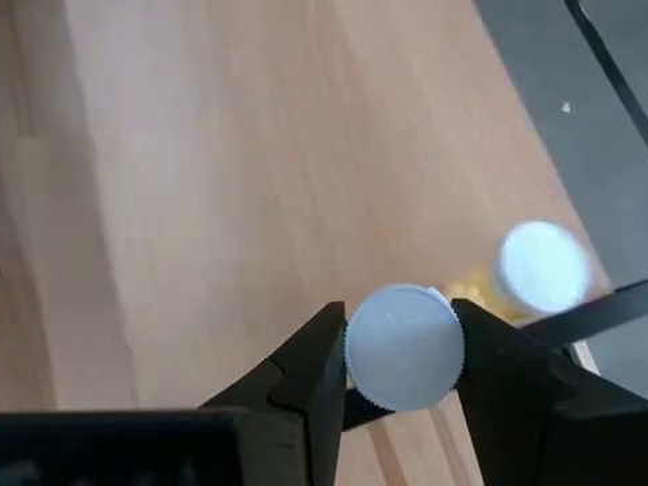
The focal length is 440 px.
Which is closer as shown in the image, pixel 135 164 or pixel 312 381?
pixel 312 381

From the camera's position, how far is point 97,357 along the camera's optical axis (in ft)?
0.94

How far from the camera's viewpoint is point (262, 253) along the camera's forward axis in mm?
169

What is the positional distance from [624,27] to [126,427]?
218.0 centimetres

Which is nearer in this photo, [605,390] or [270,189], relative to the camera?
[605,390]

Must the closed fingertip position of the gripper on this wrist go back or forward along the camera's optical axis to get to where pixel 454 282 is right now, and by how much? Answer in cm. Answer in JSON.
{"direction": "forward", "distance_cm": 5.9}

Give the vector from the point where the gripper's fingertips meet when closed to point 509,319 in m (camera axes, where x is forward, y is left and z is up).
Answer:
(0.016, -0.034, -0.004)

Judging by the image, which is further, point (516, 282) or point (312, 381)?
point (516, 282)

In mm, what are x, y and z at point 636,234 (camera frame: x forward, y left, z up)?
(1321, -1009, 28)

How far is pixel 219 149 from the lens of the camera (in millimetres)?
181

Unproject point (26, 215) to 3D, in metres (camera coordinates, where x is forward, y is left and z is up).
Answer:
(0.310, 0.200, 0.019)

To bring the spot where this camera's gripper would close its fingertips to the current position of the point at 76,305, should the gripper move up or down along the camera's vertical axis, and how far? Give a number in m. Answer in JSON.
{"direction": "down", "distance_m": 0.022}

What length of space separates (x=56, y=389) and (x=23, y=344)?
0.04 m

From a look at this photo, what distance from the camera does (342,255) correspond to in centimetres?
17.2

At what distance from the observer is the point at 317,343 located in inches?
3.13

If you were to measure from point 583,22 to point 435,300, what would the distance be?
200.6 cm

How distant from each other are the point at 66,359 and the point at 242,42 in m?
0.22

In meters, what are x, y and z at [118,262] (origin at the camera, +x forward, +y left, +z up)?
(0.163, 0.073, -0.007)

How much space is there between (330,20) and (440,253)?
0.406ft

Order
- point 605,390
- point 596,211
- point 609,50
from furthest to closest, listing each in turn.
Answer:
point 609,50
point 596,211
point 605,390

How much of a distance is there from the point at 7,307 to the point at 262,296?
0.715 feet

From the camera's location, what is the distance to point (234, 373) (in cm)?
15.3

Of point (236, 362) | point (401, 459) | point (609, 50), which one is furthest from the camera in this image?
point (609, 50)

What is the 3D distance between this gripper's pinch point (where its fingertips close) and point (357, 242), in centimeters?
6.9

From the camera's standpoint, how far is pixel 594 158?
139.5cm

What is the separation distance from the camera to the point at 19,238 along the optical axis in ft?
1.00

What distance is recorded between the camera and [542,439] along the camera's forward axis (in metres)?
0.06
